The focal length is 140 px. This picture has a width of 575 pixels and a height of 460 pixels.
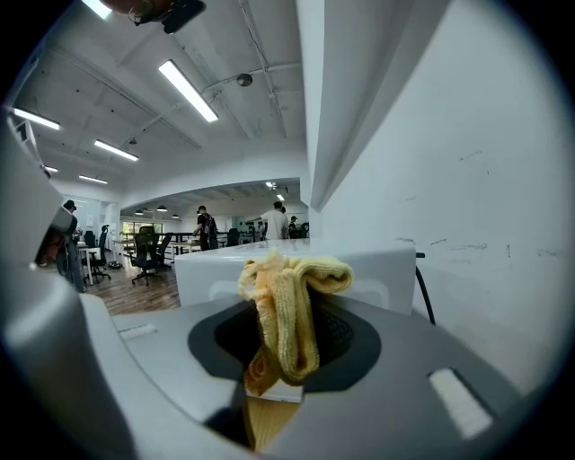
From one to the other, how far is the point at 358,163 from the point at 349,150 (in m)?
0.150

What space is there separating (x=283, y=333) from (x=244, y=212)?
465.7 centimetres

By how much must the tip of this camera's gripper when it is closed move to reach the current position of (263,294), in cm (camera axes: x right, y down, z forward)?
(-0.8, -1.1, -3.0)

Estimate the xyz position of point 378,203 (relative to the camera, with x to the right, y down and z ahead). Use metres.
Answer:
(0.303, -0.073, 0.402)

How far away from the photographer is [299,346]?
7.1 cm

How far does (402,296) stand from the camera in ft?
0.356

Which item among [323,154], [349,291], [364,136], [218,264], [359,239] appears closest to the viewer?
[349,291]

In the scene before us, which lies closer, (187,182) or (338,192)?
(338,192)

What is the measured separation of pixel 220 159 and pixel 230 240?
2.411m

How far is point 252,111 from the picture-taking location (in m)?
2.112

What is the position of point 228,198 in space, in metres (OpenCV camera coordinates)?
(-2.075, -0.959, 4.521)

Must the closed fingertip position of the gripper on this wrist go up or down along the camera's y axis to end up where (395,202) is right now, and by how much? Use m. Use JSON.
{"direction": "up", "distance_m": 0.114}

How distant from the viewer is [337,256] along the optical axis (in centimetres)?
13.2

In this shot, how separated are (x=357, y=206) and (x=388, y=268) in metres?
0.557

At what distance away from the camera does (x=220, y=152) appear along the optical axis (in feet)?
9.847

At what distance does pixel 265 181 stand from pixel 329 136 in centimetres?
244.3

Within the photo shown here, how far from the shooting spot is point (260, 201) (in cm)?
441.3

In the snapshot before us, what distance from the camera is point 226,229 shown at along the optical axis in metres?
4.509

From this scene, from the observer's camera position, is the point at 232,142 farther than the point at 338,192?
Yes

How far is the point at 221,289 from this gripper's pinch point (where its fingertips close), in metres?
0.075

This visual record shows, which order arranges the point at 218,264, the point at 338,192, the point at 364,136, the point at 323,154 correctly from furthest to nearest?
the point at 338,192 → the point at 323,154 → the point at 364,136 → the point at 218,264

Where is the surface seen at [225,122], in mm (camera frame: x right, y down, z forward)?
(-1359, -2233, 2389)

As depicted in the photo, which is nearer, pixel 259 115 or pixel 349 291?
pixel 349 291

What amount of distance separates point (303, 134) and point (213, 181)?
7.760ft

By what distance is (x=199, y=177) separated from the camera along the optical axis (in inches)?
121.09

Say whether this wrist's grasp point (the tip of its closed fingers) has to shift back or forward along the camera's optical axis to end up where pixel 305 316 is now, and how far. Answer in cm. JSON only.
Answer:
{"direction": "back", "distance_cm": 3.1}

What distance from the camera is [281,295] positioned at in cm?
7.5
